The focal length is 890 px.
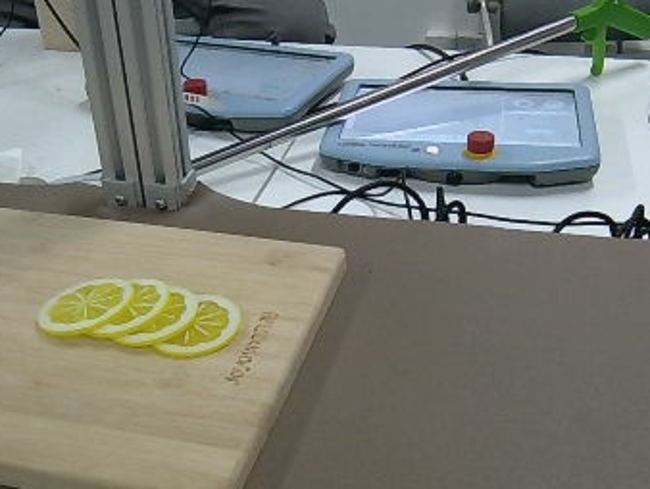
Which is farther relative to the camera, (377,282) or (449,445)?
(377,282)

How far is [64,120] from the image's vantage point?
1.13m

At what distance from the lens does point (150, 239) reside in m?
0.62

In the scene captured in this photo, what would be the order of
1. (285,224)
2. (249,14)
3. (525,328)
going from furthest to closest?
(249,14)
(285,224)
(525,328)

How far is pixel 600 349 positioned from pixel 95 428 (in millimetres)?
297

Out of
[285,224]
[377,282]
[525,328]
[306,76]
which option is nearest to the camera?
[525,328]

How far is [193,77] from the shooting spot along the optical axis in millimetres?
1158

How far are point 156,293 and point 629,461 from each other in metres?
0.29

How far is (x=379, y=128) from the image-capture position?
100.9 cm

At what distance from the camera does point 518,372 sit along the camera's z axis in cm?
51.5

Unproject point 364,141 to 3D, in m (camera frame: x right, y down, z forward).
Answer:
(0.043, -0.113, 0.980)

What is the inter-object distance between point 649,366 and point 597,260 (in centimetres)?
11.7

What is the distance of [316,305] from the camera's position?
21.74 inches

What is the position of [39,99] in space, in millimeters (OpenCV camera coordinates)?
(-378, -192, 1195)

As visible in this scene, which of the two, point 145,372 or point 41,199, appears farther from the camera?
point 41,199

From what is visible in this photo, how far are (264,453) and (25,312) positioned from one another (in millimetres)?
188

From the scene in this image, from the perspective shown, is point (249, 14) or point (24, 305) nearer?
point (24, 305)

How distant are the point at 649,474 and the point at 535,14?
6.096ft

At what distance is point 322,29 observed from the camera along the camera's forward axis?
4.757 ft

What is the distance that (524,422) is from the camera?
479mm

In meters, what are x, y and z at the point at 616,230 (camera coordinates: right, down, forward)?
(0.236, -0.012, 0.718)

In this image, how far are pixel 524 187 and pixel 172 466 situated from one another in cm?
59.1

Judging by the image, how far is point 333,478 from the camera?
1.468ft
